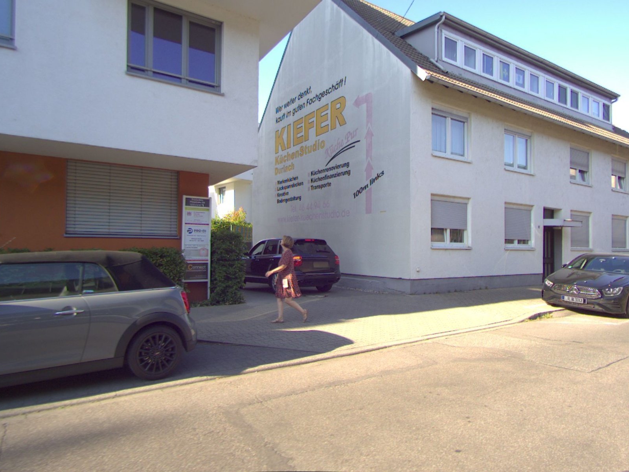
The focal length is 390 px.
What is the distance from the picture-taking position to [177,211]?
9.18 meters

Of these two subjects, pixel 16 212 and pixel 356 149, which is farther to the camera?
pixel 356 149

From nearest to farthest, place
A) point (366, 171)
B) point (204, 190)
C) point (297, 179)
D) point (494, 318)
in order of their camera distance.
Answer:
point (494, 318), point (204, 190), point (366, 171), point (297, 179)

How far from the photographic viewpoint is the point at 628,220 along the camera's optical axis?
66.4ft

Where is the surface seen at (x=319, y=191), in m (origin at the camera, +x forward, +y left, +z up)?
(15.43, -0.16, 1.68)

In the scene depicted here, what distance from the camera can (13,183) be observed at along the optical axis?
7.43 metres

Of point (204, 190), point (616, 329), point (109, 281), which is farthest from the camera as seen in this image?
point (204, 190)

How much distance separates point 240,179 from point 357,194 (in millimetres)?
18987

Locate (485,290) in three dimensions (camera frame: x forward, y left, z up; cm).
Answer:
(1183, -514, -158)

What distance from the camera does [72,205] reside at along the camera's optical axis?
8.12m

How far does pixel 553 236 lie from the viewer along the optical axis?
54.2 ft

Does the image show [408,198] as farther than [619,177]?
No

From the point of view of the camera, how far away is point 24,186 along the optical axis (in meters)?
7.54

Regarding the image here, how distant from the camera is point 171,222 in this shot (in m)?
9.23

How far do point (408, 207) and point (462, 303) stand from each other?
321 cm

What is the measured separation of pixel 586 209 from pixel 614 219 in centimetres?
304

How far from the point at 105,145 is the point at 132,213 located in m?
1.65

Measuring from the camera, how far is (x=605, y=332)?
7048 mm

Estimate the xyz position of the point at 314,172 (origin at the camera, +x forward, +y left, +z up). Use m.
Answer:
(15.72, 0.00, 2.49)

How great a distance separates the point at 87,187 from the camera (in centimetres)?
825

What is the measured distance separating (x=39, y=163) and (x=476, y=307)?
10028 mm

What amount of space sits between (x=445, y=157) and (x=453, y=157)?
0.43 m

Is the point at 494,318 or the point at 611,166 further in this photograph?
the point at 611,166
